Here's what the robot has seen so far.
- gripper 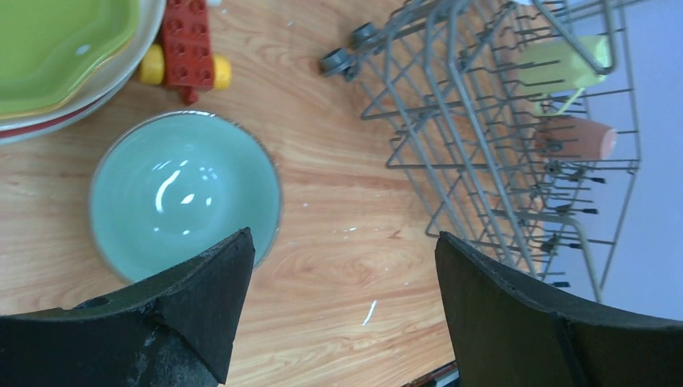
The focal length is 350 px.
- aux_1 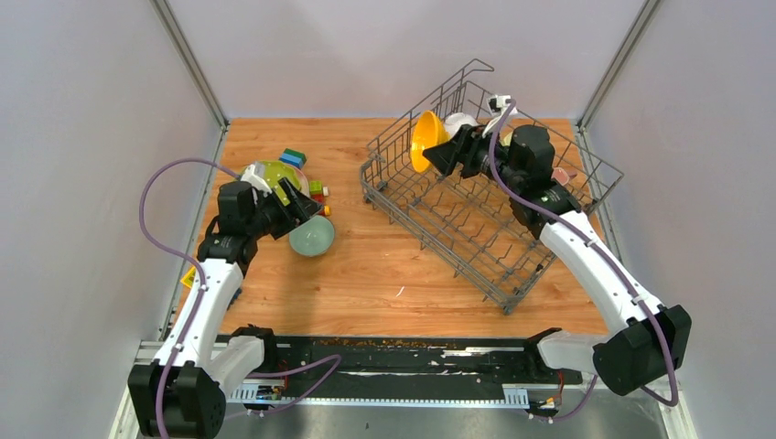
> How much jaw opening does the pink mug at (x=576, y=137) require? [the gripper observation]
about 0.071 m
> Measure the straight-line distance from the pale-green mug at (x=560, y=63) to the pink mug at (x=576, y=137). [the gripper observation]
about 0.134 m
